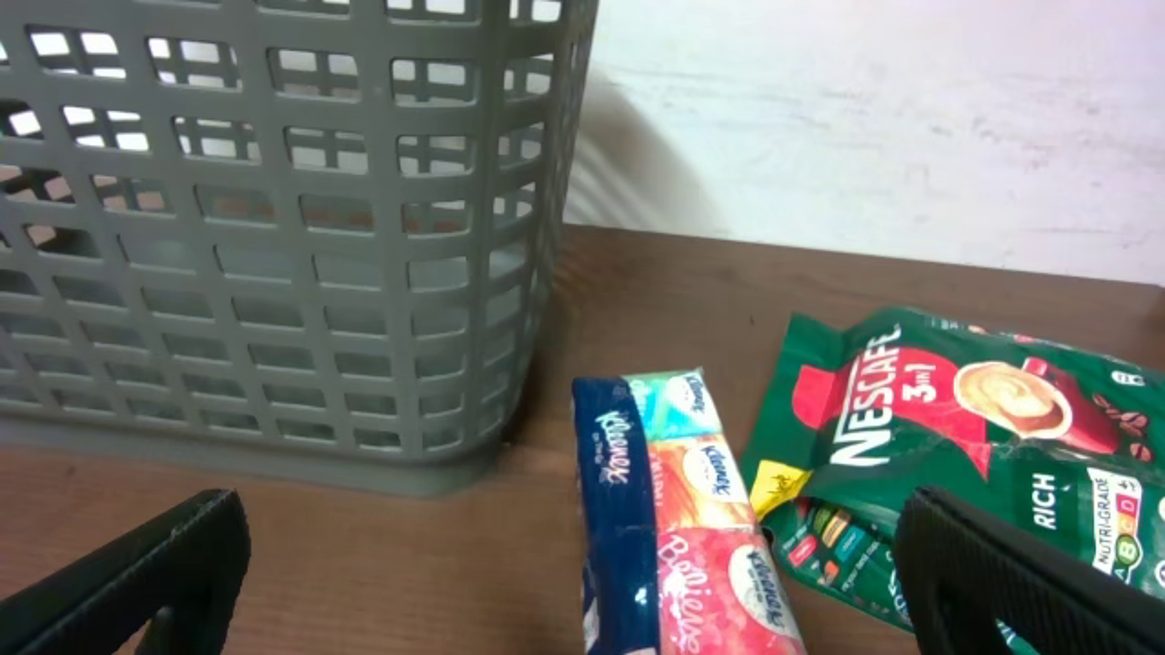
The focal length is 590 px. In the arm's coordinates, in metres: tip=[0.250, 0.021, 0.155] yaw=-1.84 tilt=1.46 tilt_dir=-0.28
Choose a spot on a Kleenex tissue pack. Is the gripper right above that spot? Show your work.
Kleenex tissue pack: pixel (678, 519)
Spot straight below the gripper: below the image
Error right in the image ≈ 0.045 m
Error up in the image ≈ 0.099 m
Image right, in the arm's axes = (cos(yaw), sin(yaw)) = (cos(-1.84), sin(-1.84)) = (-0.266, -0.964)
Image up, in the arm's axes = (-sin(yaw), cos(yaw)) = (0.964, -0.266)
Move = error right · image right + error up · image up = 0.045 · (-0.266, -0.964) + 0.099 · (0.964, -0.266) = (0.083, -0.070) m
New position = tip + move = (0.250, 0.021) + (0.083, -0.070) = (0.333, -0.049) m
Distance to move = √(0.083² + (-0.070)²) = 0.109 m
Lined up (within 0.02 m)? 0.109 ≥ 0.02, so no
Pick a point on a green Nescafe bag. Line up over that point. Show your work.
Green Nescafe bag: pixel (963, 453)
Spot straight below the gripper: below the image
Error right in the image ≈ 0.178 m
Error up in the image ≈ 0.133 m
Image right, in the arm's axes = (cos(yaw), sin(yaw)) = (cos(-1.84), sin(-1.84)) = (-0.266, -0.964)
Image up, in the arm's axes = (-sin(yaw), cos(yaw)) = (0.964, -0.266)
Move = error right · image right + error up · image up = 0.178 · (-0.266, -0.964) + 0.133 · (0.964, -0.266) = (0.081, -0.207) m
New position = tip + move = (0.250, 0.021) + (0.081, -0.207) = (0.331, -0.186) m
Distance to move = √(0.081² + (-0.207)²) = 0.222 m
Lined up to begin with (within 0.02 m)? 0.222 ≥ 0.02, so no
